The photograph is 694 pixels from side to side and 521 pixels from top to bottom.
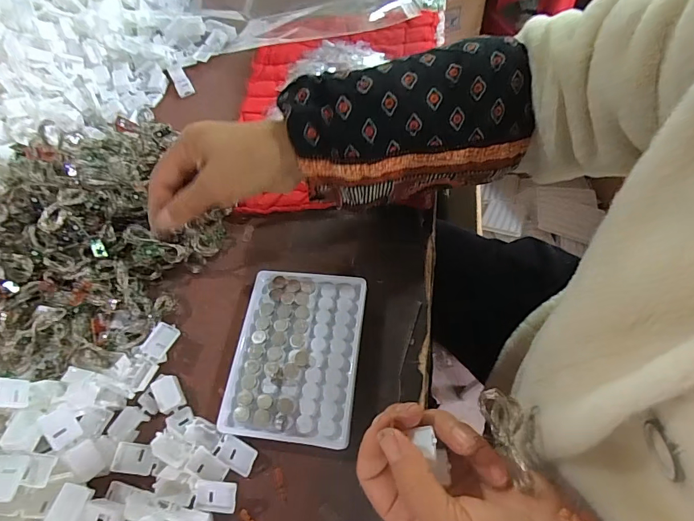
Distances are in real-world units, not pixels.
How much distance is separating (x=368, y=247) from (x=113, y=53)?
434 millimetres

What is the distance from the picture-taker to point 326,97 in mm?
283

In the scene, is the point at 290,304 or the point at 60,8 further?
the point at 60,8

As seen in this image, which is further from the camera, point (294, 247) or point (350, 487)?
point (294, 247)

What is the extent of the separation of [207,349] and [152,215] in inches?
4.67

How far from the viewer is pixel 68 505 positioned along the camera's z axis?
0.855ft

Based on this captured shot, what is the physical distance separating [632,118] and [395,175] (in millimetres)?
149

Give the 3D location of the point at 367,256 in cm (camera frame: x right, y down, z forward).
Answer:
(1.9, -0.3, 36.6)

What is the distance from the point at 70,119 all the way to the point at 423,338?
46.7 cm

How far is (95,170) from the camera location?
14.55 inches

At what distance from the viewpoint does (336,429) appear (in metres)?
0.287

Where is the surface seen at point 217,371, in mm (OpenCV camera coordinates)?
(-106, 91, 334)

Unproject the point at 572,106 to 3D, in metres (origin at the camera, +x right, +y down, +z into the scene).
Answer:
(0.149, -0.102, 0.269)

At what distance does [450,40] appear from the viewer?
140.8 cm

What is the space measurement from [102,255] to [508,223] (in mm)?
780

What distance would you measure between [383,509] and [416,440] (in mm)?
44

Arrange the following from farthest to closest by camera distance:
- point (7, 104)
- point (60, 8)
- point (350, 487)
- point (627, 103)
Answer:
point (60, 8) → point (7, 104) → point (350, 487) → point (627, 103)

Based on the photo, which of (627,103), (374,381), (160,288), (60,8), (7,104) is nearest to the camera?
(627,103)

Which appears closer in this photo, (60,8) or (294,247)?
(294,247)

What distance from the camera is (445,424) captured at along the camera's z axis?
0.239 m

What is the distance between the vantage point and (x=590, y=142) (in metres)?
0.274

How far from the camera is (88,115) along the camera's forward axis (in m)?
0.496

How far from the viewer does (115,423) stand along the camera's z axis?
0.310m
